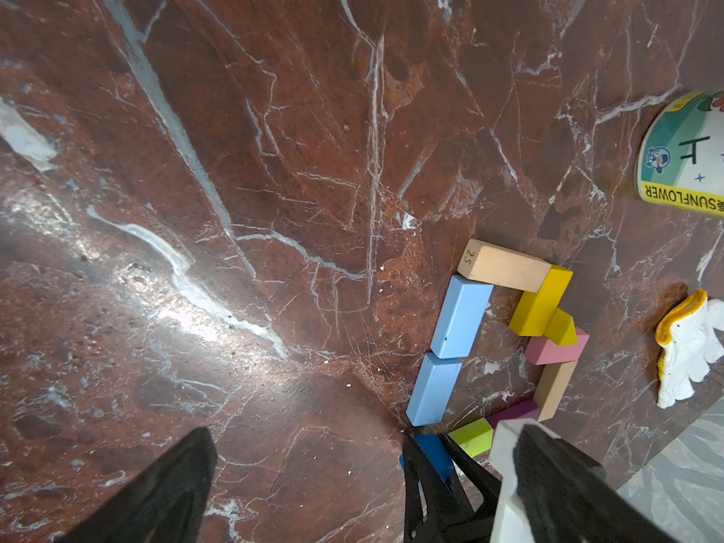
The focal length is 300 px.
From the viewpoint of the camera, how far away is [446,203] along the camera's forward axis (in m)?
0.200

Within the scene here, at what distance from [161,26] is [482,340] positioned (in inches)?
10.95

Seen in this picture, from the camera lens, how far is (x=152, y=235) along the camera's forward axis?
15.0 cm

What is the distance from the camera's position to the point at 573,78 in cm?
19.4

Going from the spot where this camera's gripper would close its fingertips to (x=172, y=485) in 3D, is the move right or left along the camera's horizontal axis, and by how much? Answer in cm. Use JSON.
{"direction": "left", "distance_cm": 4.8}

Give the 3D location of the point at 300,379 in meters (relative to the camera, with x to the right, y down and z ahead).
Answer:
(-0.043, 0.072, 0.216)

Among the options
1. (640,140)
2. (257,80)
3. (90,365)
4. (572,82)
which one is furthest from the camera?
(640,140)

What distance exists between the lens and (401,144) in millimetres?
174

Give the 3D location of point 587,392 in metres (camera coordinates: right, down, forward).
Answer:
(0.280, 0.140, 0.375)

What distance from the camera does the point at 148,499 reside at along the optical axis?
0.224 ft

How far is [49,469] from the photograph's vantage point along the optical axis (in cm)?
18.0

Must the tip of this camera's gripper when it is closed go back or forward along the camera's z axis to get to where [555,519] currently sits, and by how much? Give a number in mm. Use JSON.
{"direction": "back", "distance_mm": 17}

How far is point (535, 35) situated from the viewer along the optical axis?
17.5cm

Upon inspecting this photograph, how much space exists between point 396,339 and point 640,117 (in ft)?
0.795

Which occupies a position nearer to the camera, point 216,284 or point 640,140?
point 216,284

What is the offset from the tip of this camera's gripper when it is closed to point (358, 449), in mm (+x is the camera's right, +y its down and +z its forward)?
(-4, 96, 172)

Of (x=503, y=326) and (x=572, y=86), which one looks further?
(x=503, y=326)

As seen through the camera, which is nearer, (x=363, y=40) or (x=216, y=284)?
(x=363, y=40)

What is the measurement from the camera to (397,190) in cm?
18.4

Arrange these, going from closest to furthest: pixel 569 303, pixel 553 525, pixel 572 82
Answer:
pixel 553 525, pixel 572 82, pixel 569 303

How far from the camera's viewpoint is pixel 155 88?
0.425 ft

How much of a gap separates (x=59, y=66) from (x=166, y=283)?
0.091 m

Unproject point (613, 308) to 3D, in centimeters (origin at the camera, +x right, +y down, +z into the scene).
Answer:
(26.7, 3.7, 31.9)

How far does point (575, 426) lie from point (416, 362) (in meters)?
0.312

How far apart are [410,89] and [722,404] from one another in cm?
89.4

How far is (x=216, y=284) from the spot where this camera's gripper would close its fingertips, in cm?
11.9

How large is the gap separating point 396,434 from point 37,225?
27.4cm
